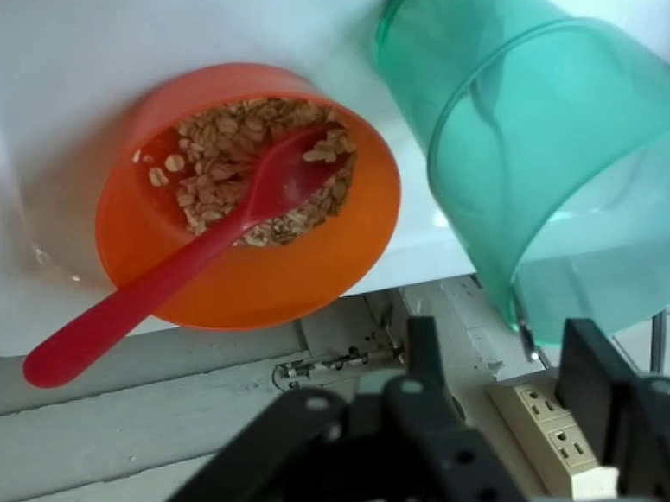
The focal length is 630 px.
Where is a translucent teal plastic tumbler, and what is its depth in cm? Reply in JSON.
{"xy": [599, 168], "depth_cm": 15.4}
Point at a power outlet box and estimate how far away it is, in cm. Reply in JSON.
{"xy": [576, 478], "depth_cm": 43.9}
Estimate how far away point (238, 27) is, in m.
0.239
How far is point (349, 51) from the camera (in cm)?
26.1
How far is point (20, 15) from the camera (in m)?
0.210
